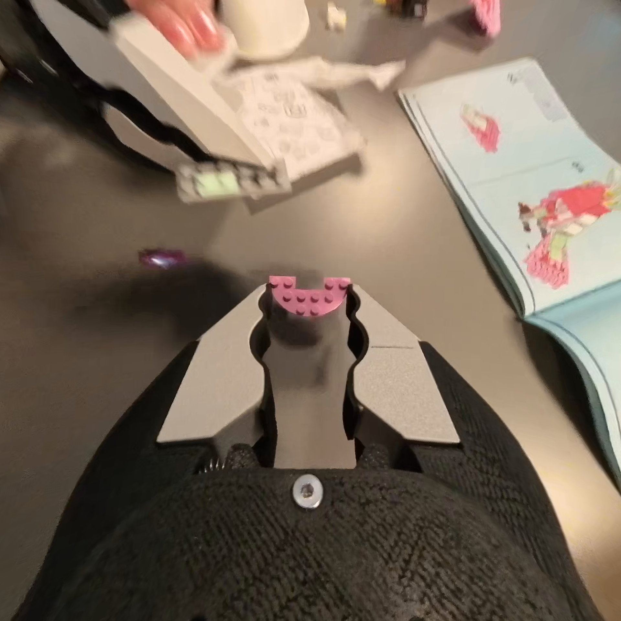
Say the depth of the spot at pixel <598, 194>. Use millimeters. Somewhere near 185 mm.
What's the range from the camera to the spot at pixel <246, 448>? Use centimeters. 6.1 cm.
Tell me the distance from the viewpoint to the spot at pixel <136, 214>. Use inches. About 7.0 in.
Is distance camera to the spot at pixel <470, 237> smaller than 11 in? yes
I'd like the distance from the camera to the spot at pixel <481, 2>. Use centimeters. Its depth is about 21.3 cm.
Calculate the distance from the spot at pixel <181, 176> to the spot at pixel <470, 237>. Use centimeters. The distance is about 18.3 cm.
